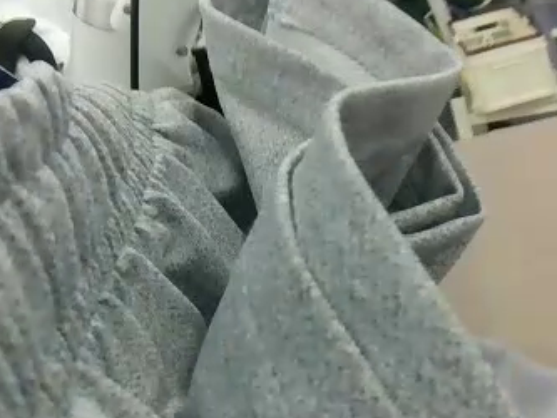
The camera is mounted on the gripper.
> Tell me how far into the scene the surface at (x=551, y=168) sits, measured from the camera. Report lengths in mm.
Approx. 624 millimetres
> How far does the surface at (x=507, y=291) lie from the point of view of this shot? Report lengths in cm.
Approx. 49.9 centimetres
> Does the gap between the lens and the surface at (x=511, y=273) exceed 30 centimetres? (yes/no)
Yes
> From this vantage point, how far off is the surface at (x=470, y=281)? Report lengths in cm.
Approx. 53.0 centimetres
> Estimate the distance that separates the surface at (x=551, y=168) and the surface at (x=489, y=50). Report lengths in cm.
Approx. 118.3 centimetres
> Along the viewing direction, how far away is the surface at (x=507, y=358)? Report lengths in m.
Approx. 0.437 metres
